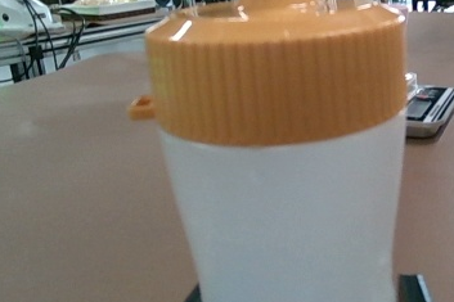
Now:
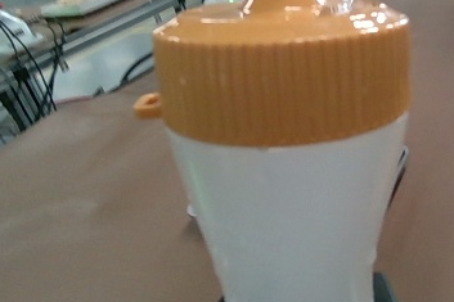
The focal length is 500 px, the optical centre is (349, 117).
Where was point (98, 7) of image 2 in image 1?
[116, 12]
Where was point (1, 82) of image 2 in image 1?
[15, 55]
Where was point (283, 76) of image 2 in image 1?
moved
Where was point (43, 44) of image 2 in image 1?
[62, 30]
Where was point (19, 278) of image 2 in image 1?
[94, 140]
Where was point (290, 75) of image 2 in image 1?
moved
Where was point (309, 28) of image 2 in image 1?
moved
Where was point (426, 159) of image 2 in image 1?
out of view
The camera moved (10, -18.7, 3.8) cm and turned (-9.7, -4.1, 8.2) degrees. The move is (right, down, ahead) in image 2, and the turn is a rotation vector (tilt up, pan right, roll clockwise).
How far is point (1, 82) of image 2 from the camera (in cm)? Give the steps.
Match in image 1: (15, 55)
Lens distortion: small
Without the rotation = (15, 55) rotated by (9.7, 4.1, -8.2) degrees = (45, 17)
Disparity in y = 17 - 82 = -65 px
Pixels from centre = 17 - 117 = -100 px
Depth = (focal length × move down - pixels from centre × move ahead) / disparity = (500 × (-18.7) - (-100) × 3.8) / (-65) = (-9350 - (-380)) / (-65) = -8970 / (-65) = 138.0 cm
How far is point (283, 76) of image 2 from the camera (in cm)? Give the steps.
Match in image 1: it moved, so can't triangulate
Depth by eye ≈ 7.8 cm
